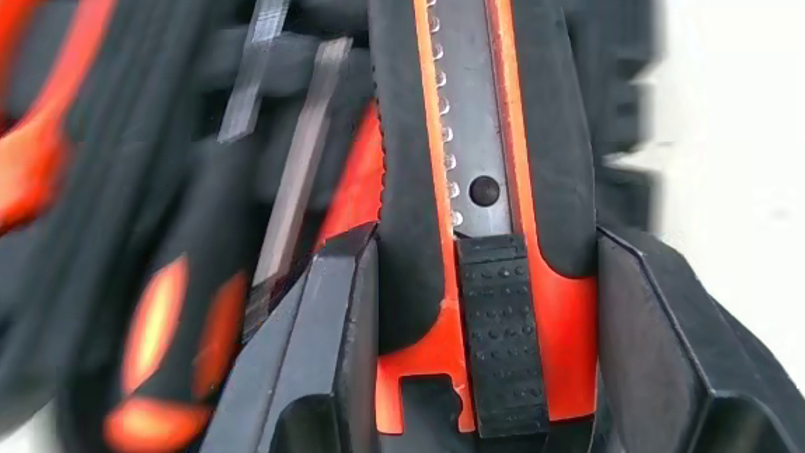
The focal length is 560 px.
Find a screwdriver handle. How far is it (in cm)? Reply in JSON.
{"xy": [190, 313], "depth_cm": 14.2}
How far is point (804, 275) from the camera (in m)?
0.18
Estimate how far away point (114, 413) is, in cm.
13.6
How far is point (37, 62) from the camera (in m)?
0.17
